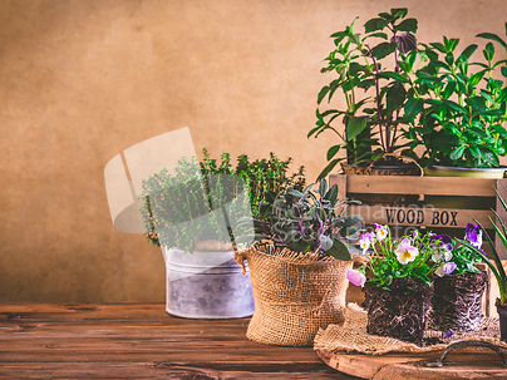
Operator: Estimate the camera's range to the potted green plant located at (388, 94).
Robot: 1192 millimeters.
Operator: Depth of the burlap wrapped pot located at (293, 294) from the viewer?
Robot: Depth: 1058 millimeters.
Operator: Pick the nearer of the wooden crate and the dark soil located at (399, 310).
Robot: The nearer one is the dark soil.
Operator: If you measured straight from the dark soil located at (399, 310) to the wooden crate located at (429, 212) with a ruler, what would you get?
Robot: Around 245 millimeters, point to point.
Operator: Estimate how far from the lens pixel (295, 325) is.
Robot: It's roughly 1069 millimeters from the lens.
